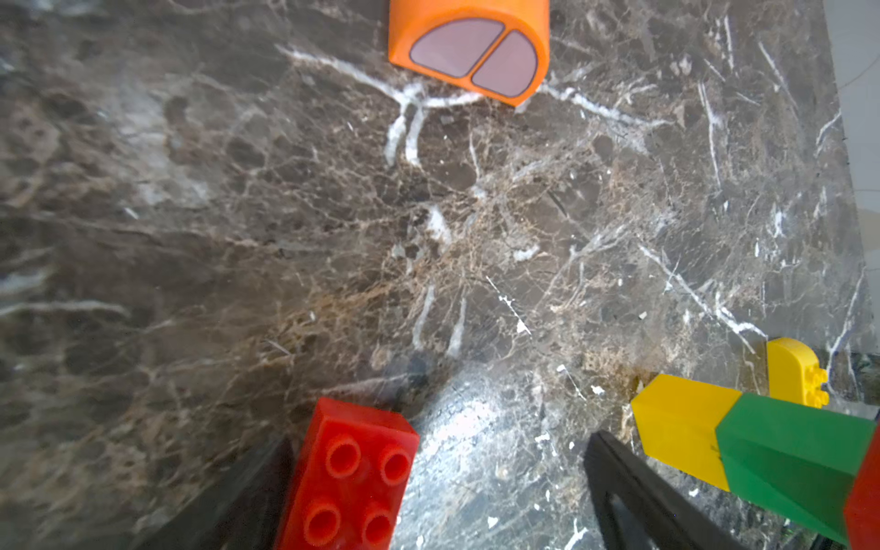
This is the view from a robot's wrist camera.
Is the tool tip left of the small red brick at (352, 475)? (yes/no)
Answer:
No
